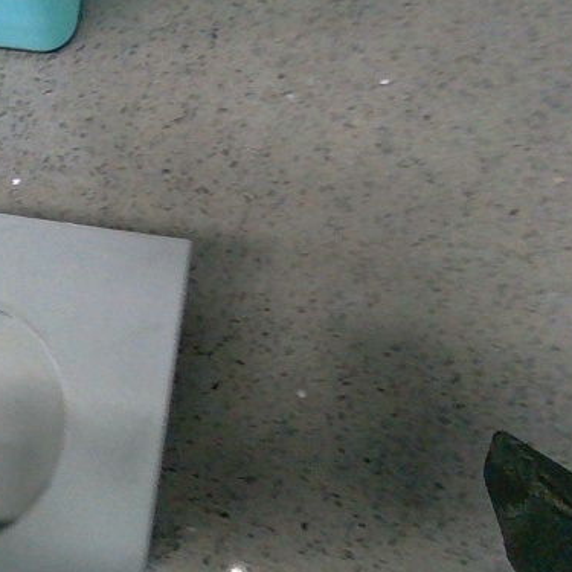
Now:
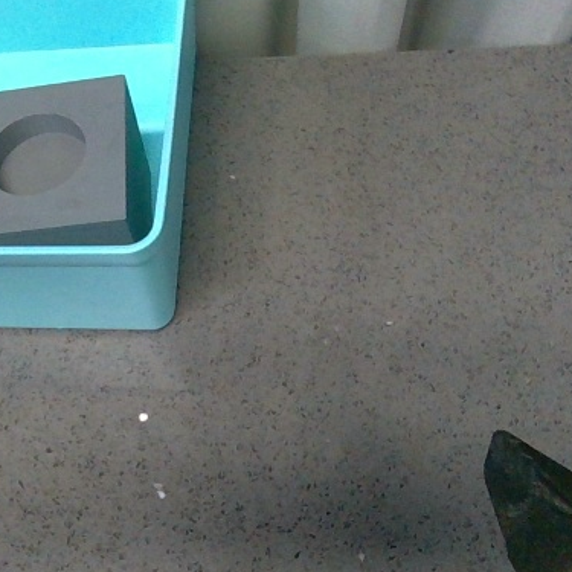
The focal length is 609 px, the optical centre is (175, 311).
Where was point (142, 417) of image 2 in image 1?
[14, 181]
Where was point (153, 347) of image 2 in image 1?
[39, 80]
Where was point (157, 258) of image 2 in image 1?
out of view
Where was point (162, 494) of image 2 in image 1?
hidden
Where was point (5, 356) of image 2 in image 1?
out of view
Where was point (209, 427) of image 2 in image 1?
[111, 204]
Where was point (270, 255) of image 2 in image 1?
out of view
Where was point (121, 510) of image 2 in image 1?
out of view
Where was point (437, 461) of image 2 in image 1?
[420, 277]
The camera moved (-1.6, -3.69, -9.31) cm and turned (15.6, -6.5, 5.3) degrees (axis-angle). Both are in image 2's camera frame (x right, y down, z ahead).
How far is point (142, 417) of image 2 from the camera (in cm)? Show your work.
Match in image 1: (14, 181)
Lens distortion: small
Without the rotation = (14, 181) rotated by (-15.6, 6.5, -5.3) degrees = (85, 361)
Parallax in x = 85 - 142 = -57 px
Pixels from centre = 85 - 175 = -90 px
Depth = (focal length * move right - pixels from centre * move ahead) / parallax = (609 * (-1.6) - (-90) * (-9.31)) / (-57) = (-974.4 - 837.9) / (-57) = -1812.3 / (-57) = 31.8 cm
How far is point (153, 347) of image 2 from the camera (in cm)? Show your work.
Match in image 1: (39, 80)
Lens distortion: small
Without the rotation = (39, 80) rotated by (-15.6, 6.5, -5.3) degrees = (104, 268)
Parallax in y = 268 - 347 = -79 px
Pixels from centre = 268 - 311 = -43 px
Depth = (focal length * move down - pixels from centre * move ahead) / parallax = (609 * (-3.69) - (-43) * (-9.31)) / (-79) = (-2247.21 - 400.33) / (-79) = -2647.54 / (-79) = 33.5 cm
